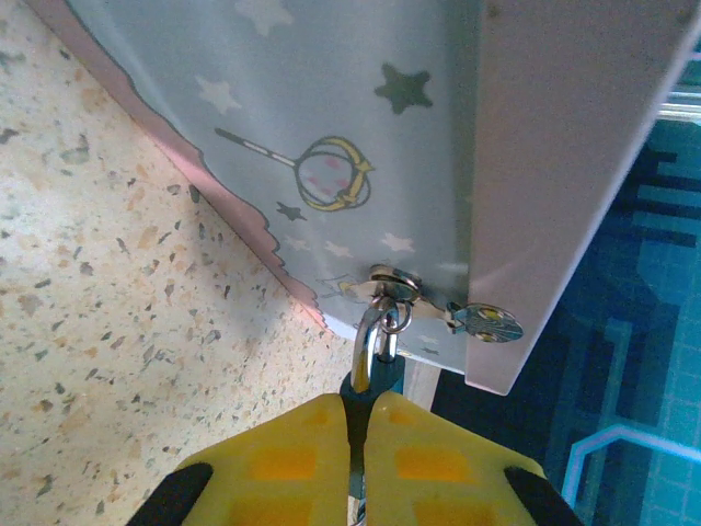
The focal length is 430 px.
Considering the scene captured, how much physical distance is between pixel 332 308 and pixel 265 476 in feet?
0.256

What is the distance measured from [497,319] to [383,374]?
0.096ft

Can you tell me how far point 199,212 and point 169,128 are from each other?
2.5 cm

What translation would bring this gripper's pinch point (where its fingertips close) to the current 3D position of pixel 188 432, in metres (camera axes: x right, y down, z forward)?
(-0.043, 0.010, 0.017)

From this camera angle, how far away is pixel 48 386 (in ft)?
0.234

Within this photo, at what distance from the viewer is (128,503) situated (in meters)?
0.095

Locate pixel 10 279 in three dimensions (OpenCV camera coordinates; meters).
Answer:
(-0.050, 0.003, 0.062)

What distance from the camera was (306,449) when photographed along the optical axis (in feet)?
0.225

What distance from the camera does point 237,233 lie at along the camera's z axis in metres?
0.109

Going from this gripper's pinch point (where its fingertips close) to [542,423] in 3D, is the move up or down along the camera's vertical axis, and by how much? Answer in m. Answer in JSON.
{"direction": "down", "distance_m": 0.206}

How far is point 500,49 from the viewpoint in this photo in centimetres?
4.1

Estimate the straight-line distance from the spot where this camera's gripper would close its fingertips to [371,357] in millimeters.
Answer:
14

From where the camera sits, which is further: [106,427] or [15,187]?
[106,427]

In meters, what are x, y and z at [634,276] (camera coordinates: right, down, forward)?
(0.430, 0.022, 0.639)

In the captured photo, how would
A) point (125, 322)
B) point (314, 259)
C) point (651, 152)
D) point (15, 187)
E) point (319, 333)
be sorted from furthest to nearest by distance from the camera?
point (651, 152) → point (319, 333) → point (314, 259) → point (125, 322) → point (15, 187)

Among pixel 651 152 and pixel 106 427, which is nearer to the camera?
pixel 106 427

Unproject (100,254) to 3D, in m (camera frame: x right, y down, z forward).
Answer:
(-0.044, -0.001, 0.075)

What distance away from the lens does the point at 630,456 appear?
59.0cm

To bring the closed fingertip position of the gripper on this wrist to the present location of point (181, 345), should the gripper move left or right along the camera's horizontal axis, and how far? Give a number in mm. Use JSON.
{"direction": "left", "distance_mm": 41}

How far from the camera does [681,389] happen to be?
23.20 inches

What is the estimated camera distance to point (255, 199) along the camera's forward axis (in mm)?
87

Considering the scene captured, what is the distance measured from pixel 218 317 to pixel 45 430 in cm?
4.4

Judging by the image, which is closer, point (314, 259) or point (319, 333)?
point (314, 259)

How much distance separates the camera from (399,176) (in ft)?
0.210

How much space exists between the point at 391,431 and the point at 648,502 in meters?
0.704

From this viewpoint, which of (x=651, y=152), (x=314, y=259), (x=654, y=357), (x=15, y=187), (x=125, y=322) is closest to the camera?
(x=15, y=187)

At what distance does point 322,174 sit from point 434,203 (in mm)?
19
